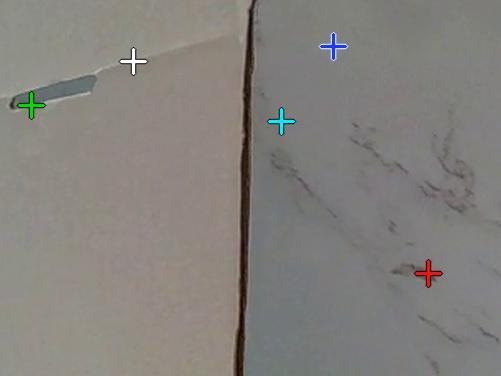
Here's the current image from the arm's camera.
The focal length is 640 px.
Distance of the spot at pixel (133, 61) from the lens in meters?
Roughly 0.133 m
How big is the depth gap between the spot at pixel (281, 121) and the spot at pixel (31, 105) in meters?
Roughly 0.062 m
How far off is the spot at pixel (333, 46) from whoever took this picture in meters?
Roughly 0.221 m
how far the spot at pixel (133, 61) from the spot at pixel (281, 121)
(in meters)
Roughly 0.093 m
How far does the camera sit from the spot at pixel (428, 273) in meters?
Roughly 0.219 m
